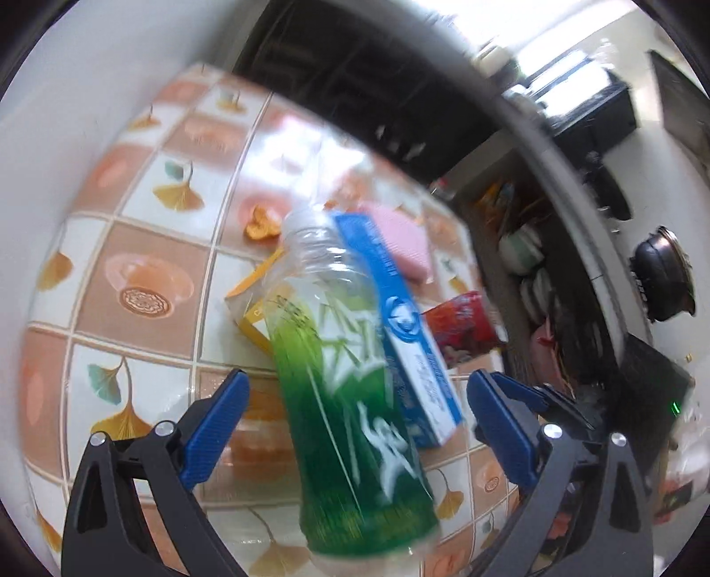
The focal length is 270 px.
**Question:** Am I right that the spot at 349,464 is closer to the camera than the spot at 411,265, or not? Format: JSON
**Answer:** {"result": true}

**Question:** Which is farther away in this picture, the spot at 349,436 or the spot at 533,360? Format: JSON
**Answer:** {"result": "spot at 533,360"}

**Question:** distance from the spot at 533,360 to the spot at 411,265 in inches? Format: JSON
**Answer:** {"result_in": 28.0}

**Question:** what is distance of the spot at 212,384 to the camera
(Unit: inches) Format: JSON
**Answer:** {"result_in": 6.7}

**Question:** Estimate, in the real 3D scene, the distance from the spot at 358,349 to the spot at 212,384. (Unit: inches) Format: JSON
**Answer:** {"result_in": 4.5}

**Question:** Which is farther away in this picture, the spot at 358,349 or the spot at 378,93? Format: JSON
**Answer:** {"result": "spot at 378,93"}

